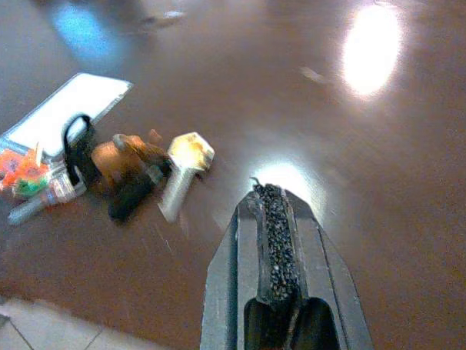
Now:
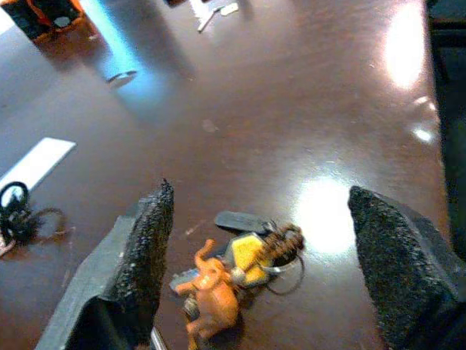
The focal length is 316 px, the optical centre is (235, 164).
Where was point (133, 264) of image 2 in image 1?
on the gripper
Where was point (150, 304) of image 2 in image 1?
on the gripper
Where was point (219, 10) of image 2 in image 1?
out of view
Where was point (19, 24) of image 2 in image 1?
out of view
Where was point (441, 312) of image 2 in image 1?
on the gripper
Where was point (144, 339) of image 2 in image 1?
on the gripper
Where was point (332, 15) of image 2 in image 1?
out of view
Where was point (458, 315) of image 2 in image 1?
on the gripper
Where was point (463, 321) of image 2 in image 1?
on the gripper
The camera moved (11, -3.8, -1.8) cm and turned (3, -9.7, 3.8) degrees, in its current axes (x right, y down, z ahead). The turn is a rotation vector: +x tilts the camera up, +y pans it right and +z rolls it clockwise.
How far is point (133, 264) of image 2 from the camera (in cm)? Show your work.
Match in image 1: it moves with the camera, so can't triangulate
Depth by eye ≈ 7.3 cm
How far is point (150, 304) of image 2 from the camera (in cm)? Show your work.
Match in image 1: it moves with the camera, so can't triangulate
Depth by eye ≈ 8.0 cm
